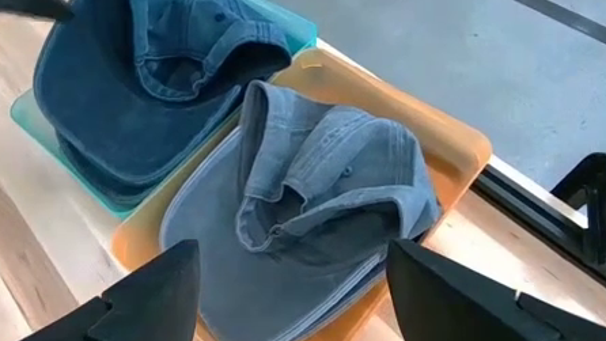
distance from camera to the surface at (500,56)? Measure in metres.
1.651
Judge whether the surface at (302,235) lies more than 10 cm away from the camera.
Yes
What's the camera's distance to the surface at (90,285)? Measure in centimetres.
36.9
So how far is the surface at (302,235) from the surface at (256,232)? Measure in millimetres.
37
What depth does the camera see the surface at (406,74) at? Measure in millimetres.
1633
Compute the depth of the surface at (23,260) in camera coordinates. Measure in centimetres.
38.2
